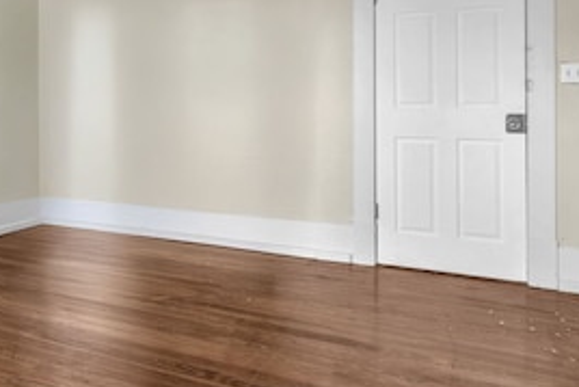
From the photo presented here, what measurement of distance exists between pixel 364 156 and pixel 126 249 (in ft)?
5.90

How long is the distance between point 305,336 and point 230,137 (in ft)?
6.27

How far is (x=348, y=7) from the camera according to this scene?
395 centimetres

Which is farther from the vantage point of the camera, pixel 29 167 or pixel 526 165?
pixel 29 167

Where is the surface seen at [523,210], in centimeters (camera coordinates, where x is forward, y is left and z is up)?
(386, -131, -6)

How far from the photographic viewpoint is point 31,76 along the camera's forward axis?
15.4ft

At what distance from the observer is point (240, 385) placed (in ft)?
7.57

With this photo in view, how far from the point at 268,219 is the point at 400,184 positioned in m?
0.94

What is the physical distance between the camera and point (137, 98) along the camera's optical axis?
4.54 metres

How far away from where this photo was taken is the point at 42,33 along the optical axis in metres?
4.71

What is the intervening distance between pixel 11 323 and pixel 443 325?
208cm

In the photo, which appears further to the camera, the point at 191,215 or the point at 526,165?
the point at 191,215

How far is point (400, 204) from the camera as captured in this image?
160 inches

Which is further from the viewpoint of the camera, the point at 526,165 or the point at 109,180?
the point at 109,180

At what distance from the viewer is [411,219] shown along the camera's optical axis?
4053 millimetres

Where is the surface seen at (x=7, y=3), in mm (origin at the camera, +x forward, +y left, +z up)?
(4322, 2364, 1589)

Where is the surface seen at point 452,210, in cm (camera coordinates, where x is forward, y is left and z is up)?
(398, -95, -7)

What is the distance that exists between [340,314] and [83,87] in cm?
292

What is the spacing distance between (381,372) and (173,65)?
9.24 ft

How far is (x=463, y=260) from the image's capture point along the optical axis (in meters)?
3.99

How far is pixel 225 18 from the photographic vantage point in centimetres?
423
